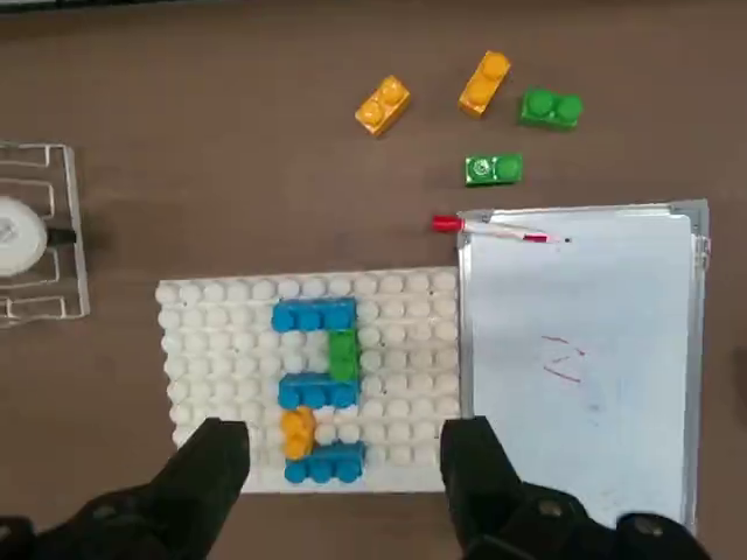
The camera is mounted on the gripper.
> Can you estimate how wide the square white studded baseplate actually is, in centimetres?
37.2 centimeters.
> Estimate, in the real 3D scene, the distance from the square white studded baseplate @ [227, 358] to the smooth silver-framed whiteboard @ [581, 333]. (in centimetres)
44.4 centimeters.
